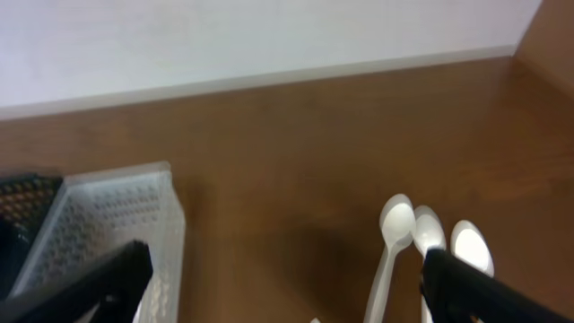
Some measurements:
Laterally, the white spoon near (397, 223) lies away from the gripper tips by fourteen centimetres to the right.
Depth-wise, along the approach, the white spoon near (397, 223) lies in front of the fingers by twenty-two centimetres.
